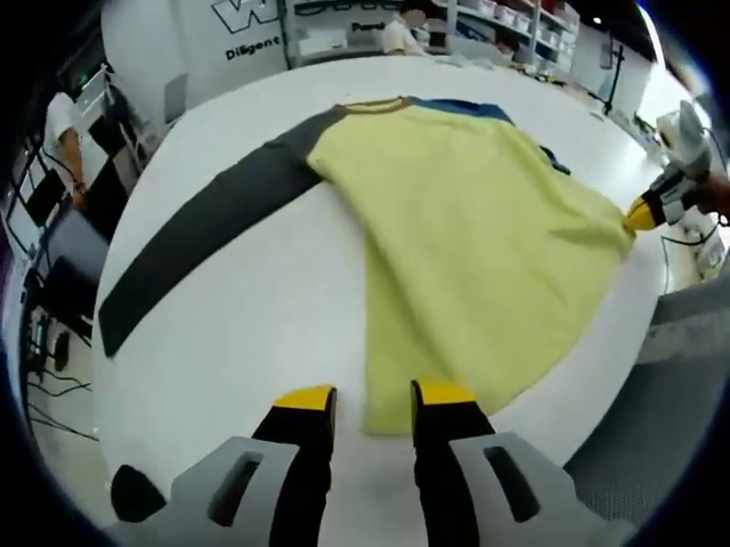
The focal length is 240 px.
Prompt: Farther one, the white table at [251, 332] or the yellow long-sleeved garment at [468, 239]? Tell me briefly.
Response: The yellow long-sleeved garment, by depth.

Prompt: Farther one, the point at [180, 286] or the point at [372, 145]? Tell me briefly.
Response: The point at [372, 145], by depth.

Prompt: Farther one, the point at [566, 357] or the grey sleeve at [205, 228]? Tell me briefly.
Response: The grey sleeve at [205, 228], by depth.

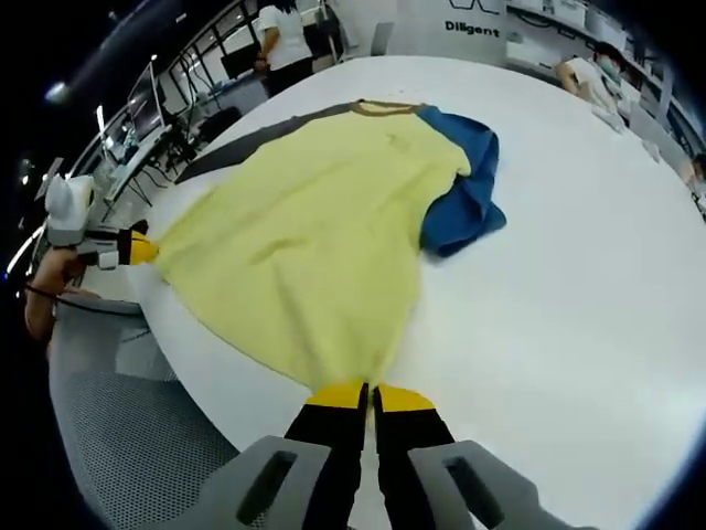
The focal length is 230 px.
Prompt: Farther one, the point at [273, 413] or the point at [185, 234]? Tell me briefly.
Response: The point at [185, 234], by depth.

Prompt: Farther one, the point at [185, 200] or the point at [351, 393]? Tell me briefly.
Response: The point at [185, 200], by depth.

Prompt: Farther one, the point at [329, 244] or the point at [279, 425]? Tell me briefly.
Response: The point at [329, 244], by depth.

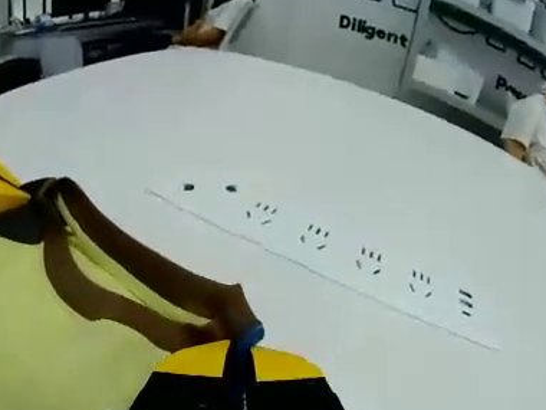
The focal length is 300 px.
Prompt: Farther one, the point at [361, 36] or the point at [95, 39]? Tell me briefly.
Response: The point at [361, 36], by depth.

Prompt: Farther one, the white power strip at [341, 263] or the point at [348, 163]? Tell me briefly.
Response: The point at [348, 163], by depth.

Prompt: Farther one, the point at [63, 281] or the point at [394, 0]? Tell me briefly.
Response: The point at [394, 0], by depth.

